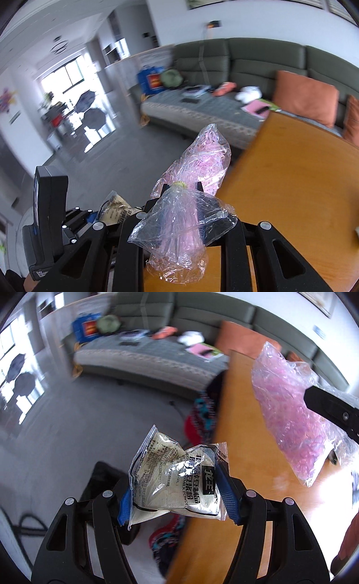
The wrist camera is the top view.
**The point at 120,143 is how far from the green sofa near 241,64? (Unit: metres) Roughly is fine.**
1.72 m

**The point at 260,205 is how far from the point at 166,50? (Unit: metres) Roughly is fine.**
2.13 m

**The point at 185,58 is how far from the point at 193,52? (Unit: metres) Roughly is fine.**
0.16 m

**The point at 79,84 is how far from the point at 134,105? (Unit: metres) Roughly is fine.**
4.28 m

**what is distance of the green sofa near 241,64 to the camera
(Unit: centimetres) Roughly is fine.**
113 cm

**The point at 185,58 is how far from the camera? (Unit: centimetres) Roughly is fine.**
157 cm

